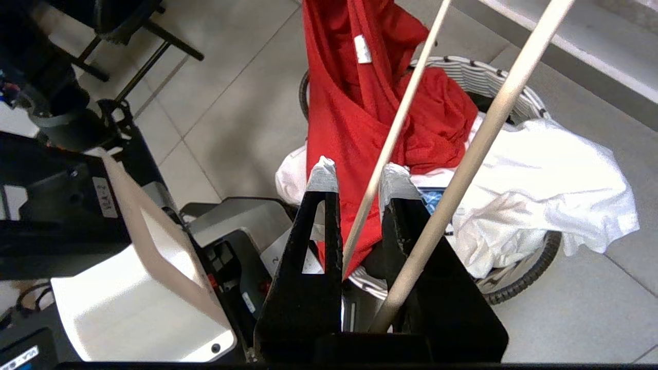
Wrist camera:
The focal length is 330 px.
Q1. Which has the larger depth value, pixel (204, 186) or pixel (520, 196)?
A1. Pixel (204, 186)

Q2. If I'm looking through this camera, how far away is pixel (493, 77)?
A2. 488 mm

Q3. Estimate, in the real 3D scene, the distance from pixel (206, 32) to pixel (520, 196).
A3. 1290 mm

Q4. depth from camera for pixel (60, 253)
A4. 215 mm

Q5. dist pixel (105, 69) to pixel (493, 77)?
A5. 1614 mm

Q6. What's the depth to pixel (206, 32)?
A6. 1285 mm

Q7. In this picture, how far from the camera is pixel (154, 36)?
A7. 1358 mm

